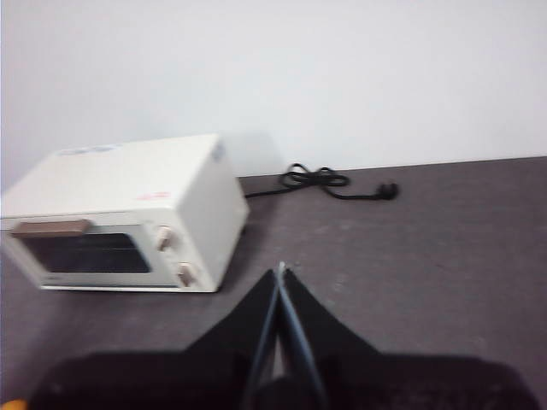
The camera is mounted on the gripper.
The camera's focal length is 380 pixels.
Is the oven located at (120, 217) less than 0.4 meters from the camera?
no
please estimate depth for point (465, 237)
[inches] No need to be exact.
25 inches, roughly.
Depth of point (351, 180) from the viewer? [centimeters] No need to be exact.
Estimated at 82 centimeters.
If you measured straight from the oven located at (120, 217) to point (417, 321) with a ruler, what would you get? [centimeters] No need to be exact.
About 44 centimeters.
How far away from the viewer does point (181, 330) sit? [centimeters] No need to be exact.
Its depth is about 60 centimeters.
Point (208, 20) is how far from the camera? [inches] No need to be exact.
Roughly 27 inches from the viewpoint.
